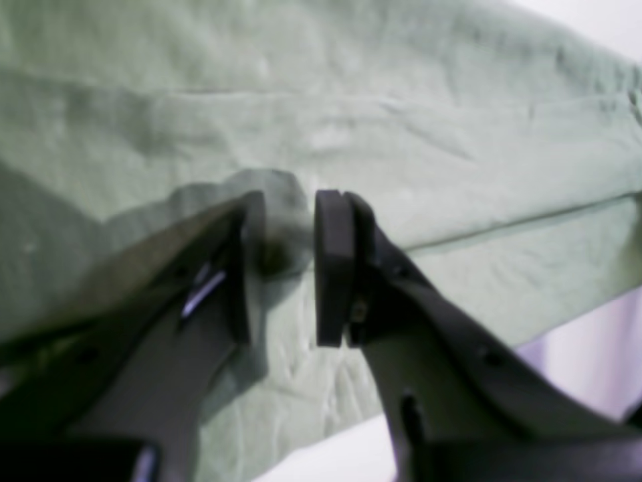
Please report the distance between the lens and pixel (400, 166).
[a] 2 inches [b] 6 inches [c] 3 inches

b

How far from the camera would you say pixel (401, 337) is? Roughly is fine.

3 inches.

distance camera pixel (555, 290)
[a] 10 inches [b] 18 inches

a

Let me know the depth of pixel (393, 149).
[a] 4 inches [b] 6 inches

b

